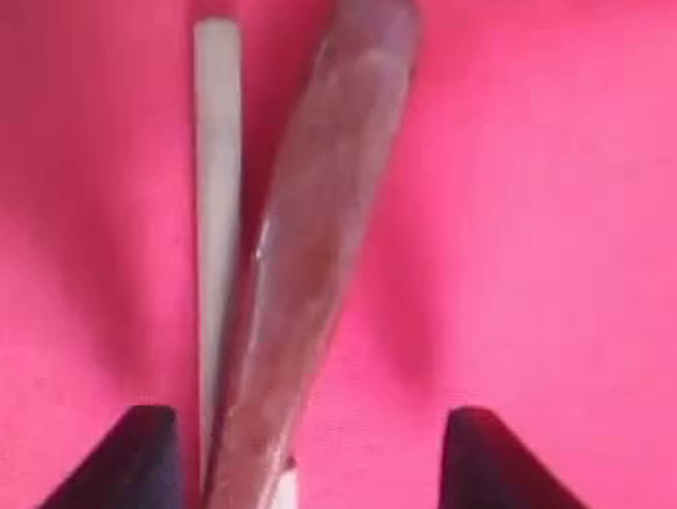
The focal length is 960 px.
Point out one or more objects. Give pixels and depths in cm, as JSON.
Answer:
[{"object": "spoon", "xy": [282, 347], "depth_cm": 12.6}]

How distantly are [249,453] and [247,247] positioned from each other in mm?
27

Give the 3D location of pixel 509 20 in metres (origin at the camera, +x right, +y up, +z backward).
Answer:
(0.024, 0.032, -0.133)

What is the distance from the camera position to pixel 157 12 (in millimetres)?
130

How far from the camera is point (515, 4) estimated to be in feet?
0.437

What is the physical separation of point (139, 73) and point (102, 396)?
45 millimetres

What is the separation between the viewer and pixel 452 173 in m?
0.134

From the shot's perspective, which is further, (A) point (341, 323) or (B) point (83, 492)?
(A) point (341, 323)

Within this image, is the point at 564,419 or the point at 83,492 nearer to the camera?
the point at 83,492

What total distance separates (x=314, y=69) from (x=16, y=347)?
2.21 inches

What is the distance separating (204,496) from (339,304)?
3.2 cm

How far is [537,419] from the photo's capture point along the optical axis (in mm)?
139

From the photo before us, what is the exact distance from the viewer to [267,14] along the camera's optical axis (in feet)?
0.425

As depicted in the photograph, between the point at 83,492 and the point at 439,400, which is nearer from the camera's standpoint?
the point at 83,492

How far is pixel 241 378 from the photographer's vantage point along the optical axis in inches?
5.03

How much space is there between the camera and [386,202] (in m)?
0.134

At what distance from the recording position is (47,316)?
13.3 centimetres

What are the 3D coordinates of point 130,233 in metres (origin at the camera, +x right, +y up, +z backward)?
(-0.029, 0.003, -0.133)
